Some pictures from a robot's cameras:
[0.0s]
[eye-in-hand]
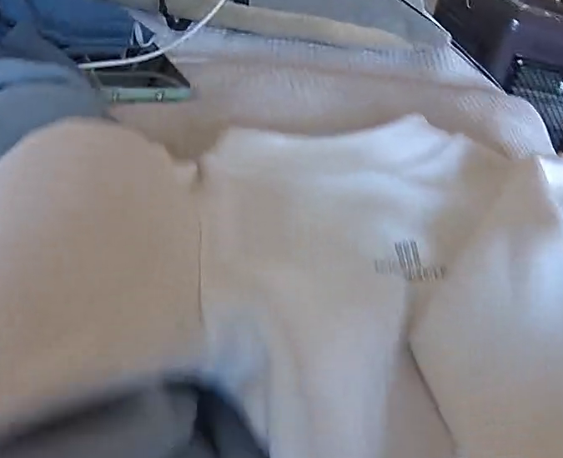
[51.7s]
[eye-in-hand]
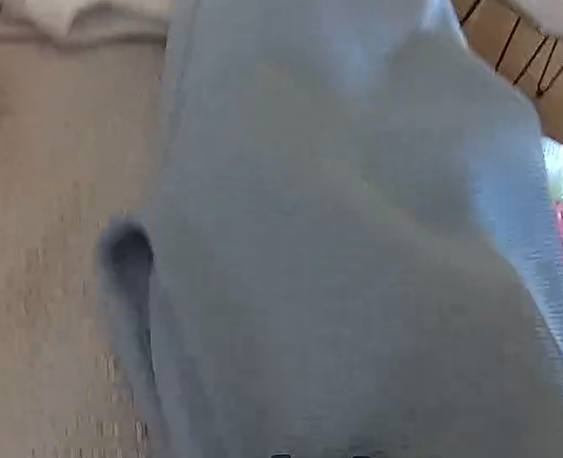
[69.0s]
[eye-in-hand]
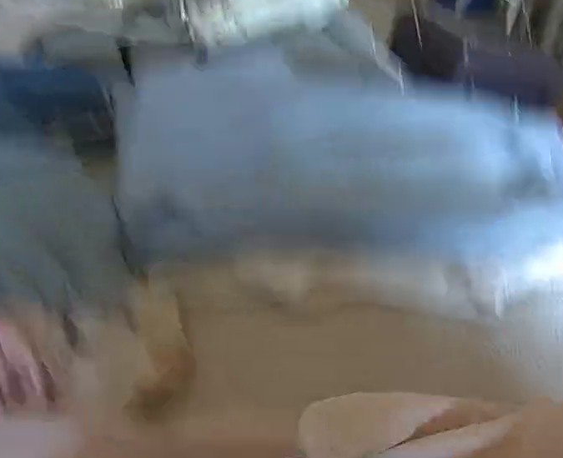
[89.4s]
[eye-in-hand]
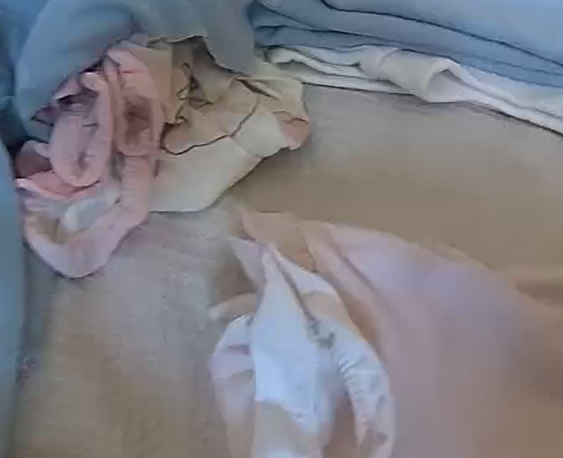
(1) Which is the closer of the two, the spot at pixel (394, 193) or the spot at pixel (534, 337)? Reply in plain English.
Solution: I'd say the spot at pixel (534, 337).
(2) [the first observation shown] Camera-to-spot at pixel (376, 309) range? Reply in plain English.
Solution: About 0.303 m.
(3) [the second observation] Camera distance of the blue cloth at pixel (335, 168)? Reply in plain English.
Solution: Close to 0.209 m.
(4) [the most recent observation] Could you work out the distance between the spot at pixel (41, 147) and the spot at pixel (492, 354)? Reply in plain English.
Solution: That's roughly 0.224 m.
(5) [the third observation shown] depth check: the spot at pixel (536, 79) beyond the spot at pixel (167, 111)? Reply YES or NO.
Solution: YES
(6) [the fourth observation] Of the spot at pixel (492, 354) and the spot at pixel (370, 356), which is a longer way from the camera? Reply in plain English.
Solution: The spot at pixel (492, 354), I'd say.
